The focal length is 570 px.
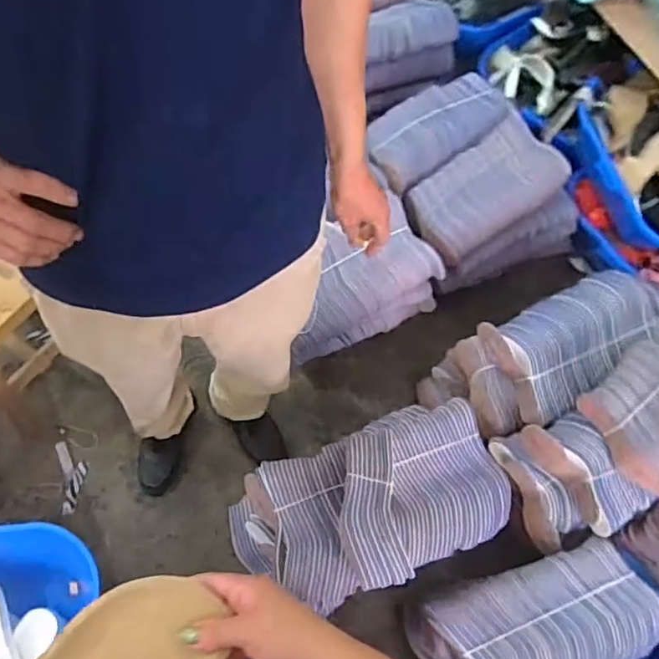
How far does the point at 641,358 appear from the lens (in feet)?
4.16

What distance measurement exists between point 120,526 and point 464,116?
1386 mm

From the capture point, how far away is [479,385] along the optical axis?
1301 millimetres

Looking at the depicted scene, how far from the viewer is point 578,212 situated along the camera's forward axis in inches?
67.27

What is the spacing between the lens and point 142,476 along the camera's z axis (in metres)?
1.32

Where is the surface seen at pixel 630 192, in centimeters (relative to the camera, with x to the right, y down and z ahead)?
(74.4, -32.3, 160.9)

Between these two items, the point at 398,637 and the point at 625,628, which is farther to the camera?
the point at 398,637

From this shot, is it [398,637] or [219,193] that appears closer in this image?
[219,193]

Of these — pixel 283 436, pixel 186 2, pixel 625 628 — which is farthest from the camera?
pixel 283 436

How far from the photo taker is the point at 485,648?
3.348 ft

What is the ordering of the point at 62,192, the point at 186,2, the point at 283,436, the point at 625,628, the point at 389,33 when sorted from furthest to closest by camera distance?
the point at 389,33, the point at 283,436, the point at 625,628, the point at 186,2, the point at 62,192

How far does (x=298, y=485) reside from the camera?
3.051ft

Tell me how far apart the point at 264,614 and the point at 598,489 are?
937 millimetres

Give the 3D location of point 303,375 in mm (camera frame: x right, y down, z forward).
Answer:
(-73, 130, 1511)

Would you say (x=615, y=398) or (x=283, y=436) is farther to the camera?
(x=283, y=436)

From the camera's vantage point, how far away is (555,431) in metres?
1.21

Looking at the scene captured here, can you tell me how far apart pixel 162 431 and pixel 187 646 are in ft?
3.00

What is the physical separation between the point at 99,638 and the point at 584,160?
1.69m

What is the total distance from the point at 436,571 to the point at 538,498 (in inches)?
10.48

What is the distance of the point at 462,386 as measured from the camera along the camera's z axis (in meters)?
1.37

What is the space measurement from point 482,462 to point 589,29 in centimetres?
149.1

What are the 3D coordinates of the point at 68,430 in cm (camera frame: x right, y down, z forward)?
(-68.1, 26.3, 139.4)

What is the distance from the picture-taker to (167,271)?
64.4 cm
